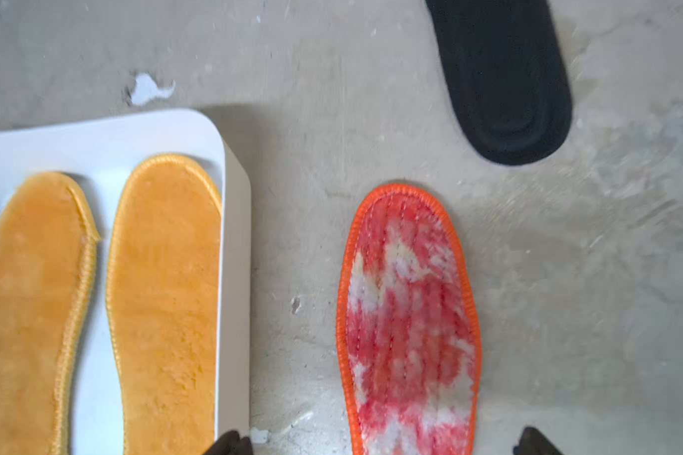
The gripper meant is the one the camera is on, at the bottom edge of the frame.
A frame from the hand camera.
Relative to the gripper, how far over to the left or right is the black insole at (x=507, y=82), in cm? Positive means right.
7.1
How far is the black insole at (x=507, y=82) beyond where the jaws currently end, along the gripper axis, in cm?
14.7
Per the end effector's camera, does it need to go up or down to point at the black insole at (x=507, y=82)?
up
